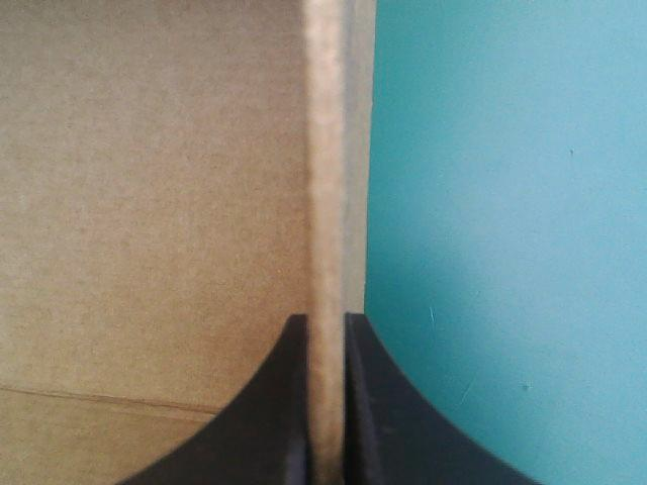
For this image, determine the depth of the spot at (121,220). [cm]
16.9 cm from the camera.
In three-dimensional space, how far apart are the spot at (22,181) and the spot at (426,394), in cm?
28.7 cm or so.
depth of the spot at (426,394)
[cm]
35.4 cm from the camera.
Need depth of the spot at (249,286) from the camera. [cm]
16.9 cm, roughly.
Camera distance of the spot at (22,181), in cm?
I'd say 17.0 cm.
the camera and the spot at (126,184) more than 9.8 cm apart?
yes
